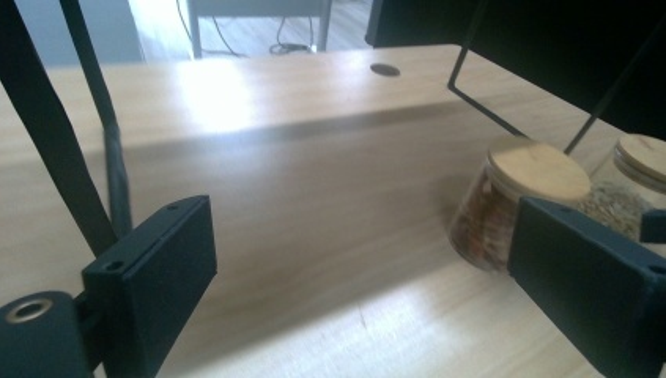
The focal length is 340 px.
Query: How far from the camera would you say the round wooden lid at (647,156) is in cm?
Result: 25.7
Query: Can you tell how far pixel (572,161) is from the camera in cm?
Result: 22.5
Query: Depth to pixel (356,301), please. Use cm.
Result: 21.6
